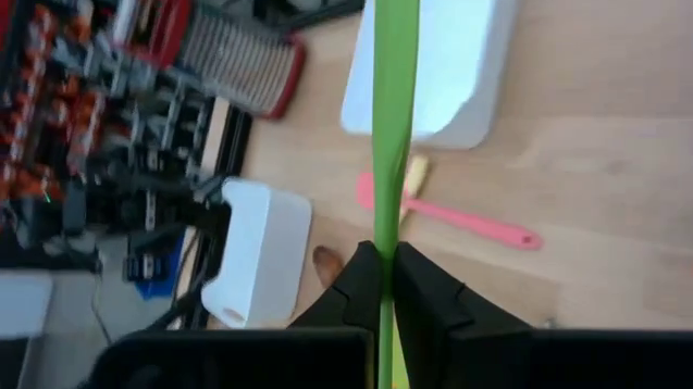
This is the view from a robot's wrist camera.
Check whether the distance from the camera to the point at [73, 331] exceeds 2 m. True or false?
True.
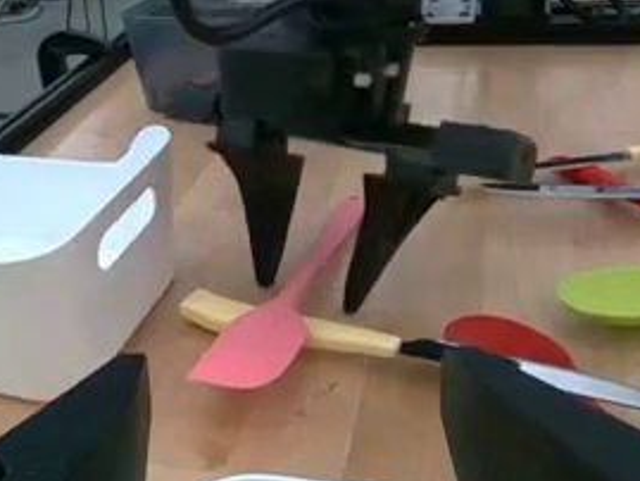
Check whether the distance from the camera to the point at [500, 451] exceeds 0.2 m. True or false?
False.
